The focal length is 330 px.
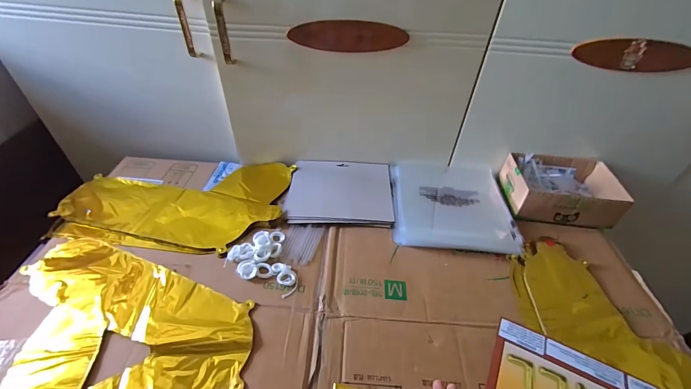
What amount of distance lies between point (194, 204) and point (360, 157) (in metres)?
0.379

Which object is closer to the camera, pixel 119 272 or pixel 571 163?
pixel 119 272

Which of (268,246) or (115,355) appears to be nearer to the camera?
(115,355)

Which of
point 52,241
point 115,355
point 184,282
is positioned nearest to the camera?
point 115,355

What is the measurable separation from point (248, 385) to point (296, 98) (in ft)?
1.763

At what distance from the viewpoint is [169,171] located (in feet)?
2.335

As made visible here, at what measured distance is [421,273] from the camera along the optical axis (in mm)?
534

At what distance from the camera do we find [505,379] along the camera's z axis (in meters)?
0.424

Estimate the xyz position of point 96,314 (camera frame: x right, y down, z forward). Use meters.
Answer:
(-0.353, 0.170, 0.459)

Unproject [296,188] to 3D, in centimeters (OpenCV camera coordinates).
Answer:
(-9.9, -1.2, 65.5)

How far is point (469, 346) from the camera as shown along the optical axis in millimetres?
458

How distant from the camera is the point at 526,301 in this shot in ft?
1.668

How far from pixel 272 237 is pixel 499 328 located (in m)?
0.376

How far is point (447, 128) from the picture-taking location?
724mm

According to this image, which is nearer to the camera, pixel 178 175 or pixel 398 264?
pixel 398 264

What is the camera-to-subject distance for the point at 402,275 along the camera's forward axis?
0.529 meters

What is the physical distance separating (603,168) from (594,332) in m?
0.341

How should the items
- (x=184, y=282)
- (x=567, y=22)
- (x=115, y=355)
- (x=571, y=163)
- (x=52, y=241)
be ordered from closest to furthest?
(x=115, y=355), (x=184, y=282), (x=52, y=241), (x=571, y=163), (x=567, y=22)

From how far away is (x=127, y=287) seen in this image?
484 millimetres

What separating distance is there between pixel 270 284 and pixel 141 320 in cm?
18.0

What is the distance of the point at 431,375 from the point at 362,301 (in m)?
0.132

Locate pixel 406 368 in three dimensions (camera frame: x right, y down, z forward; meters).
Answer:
(0.079, 0.228, 0.432)

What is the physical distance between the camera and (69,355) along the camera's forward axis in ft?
1.367
